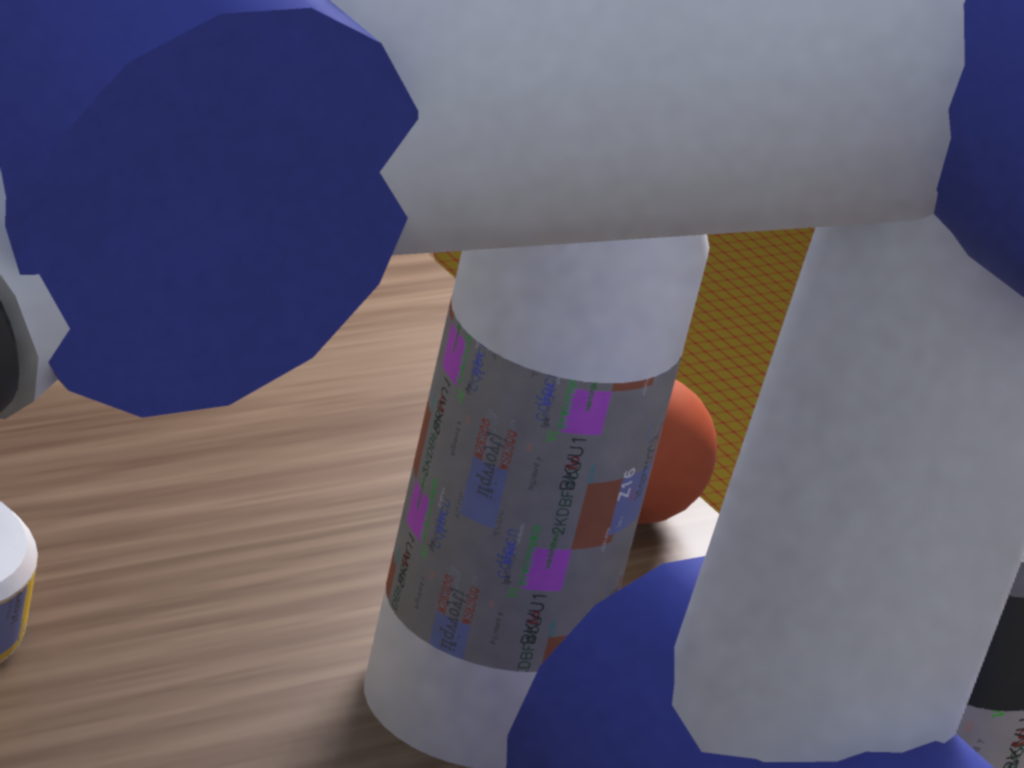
From where the picture was taken, the point at (512, 495) is about 44.9 inches away.
The distance of the point at (767, 325) from the point at (120, 378) is about 103.7 inches.
Depth comparison of the point at (120, 378) and the point at (632, 326): the farther is the point at (632, 326).
In the comparison between the point at (767, 325) and the point at (327, 10), the closer to the camera is the point at (327, 10).
When the point at (15, 161) and the point at (435, 310) are compared by distance to the camera, the closer is the point at (15, 161).
Between the point at (15, 161) and the point at (327, 10), the distance is 3.1 inches.
